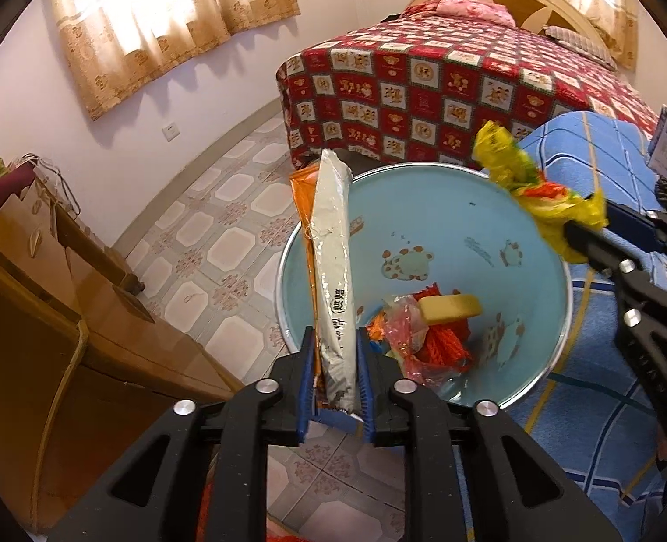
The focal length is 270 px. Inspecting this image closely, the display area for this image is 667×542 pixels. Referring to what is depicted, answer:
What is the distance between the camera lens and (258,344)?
0.813 metres

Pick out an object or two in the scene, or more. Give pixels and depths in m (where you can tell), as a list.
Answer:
- wooden dresser [50,287]
- light blue trash bin [487,226]: 0.236 m
- long silver snack wrapper [332,261]: 0.126 m
- yellow sponge [450,307]: 0.289 m

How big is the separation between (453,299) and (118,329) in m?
0.485

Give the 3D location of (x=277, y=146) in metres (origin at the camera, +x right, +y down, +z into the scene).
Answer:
(-0.325, -0.719, 1.422)

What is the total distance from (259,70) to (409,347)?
6.291 ft

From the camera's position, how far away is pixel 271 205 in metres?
1.144

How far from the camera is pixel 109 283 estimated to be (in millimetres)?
449

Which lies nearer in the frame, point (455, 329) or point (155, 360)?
point (455, 329)

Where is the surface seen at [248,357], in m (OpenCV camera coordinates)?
(-0.267, 0.272, 0.795)

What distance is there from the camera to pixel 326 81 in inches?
28.89

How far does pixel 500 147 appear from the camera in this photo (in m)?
0.120

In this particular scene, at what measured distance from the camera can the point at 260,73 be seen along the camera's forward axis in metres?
1.427

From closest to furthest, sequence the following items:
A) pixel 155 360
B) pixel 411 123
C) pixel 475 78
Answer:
1. pixel 155 360
2. pixel 475 78
3. pixel 411 123

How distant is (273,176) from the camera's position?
49.86 inches

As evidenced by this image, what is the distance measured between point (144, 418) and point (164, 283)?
2.901 ft

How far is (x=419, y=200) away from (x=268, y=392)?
24.2 centimetres

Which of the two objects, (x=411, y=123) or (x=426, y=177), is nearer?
(x=426, y=177)

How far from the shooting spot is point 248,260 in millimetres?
1004
